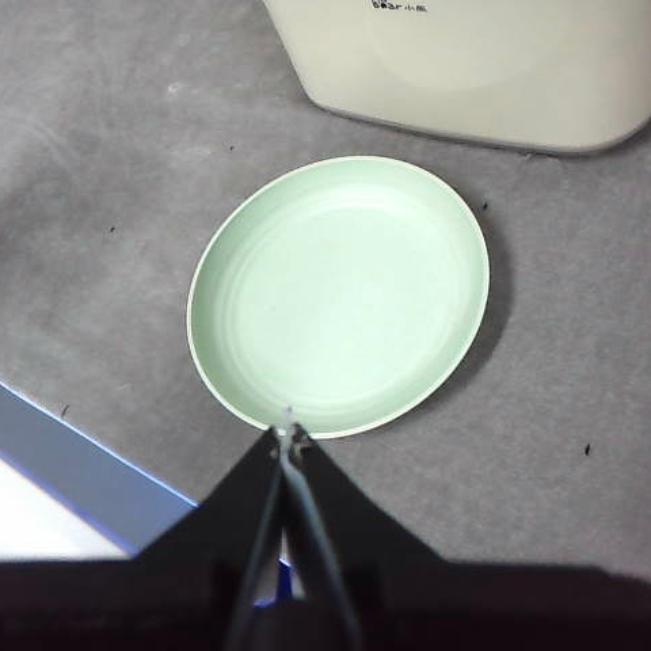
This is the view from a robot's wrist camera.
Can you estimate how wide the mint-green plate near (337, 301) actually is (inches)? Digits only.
7.6
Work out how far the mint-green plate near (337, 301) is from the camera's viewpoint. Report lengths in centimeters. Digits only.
40.0
